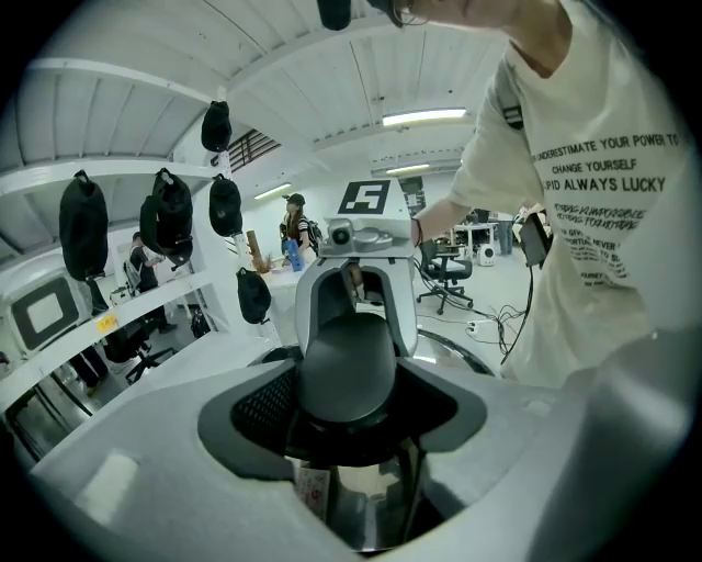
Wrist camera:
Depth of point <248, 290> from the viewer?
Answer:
631 mm.
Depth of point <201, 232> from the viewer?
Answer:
841 mm.
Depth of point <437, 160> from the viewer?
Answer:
3914 mm.
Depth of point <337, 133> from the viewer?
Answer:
2537 mm.
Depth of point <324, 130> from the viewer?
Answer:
2360 mm.
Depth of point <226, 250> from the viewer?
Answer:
1035 mm.
